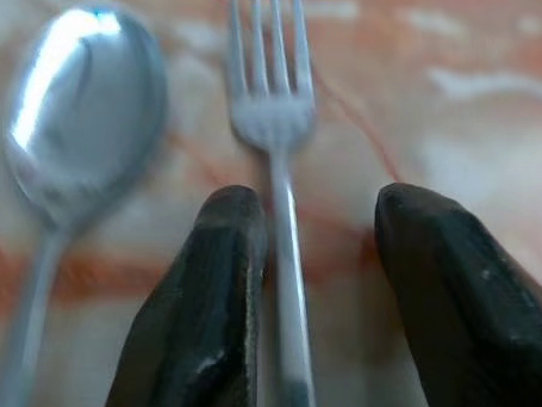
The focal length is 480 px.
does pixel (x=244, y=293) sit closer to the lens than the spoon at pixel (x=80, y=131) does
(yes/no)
yes
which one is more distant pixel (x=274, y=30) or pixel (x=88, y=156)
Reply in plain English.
Of pixel (x=274, y=30) and pixel (x=88, y=156), the camera is farther from pixel (x=274, y=30).
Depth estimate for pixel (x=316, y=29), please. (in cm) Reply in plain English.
The z-distance from the camera to pixel (x=316, y=29) is 15.6cm.
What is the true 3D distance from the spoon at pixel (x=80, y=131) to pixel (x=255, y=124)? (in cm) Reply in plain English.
The direct distance between the spoon at pixel (x=80, y=131) and pixel (x=255, y=124) works out to 4.5cm.
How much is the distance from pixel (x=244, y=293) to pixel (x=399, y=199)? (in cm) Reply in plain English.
Pixel (x=399, y=199) lies at a distance from pixel (x=244, y=293) of about 4.6cm.
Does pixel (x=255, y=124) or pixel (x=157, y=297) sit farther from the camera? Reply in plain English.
Seen from the camera, of pixel (x=255, y=124) and pixel (x=157, y=297) the further one is pixel (x=255, y=124).
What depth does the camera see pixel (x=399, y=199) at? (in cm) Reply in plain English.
The z-distance from the camera to pixel (x=399, y=199) is 10.1cm.
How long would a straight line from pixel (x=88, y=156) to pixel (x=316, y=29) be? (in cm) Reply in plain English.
Measured point to point, pixel (x=88, y=156) and pixel (x=316, y=29) are 8.5cm apart.
